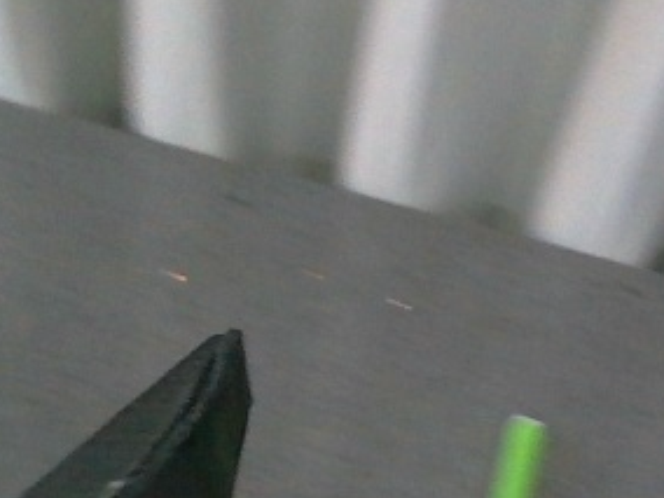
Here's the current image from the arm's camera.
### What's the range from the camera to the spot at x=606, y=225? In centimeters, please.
62.5 cm

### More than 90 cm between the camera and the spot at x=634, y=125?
no

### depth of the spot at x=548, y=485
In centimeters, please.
52.2 cm

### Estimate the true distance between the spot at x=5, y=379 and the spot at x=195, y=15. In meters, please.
0.248 m

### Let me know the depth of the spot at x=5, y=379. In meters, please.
0.545 m

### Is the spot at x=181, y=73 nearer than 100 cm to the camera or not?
yes

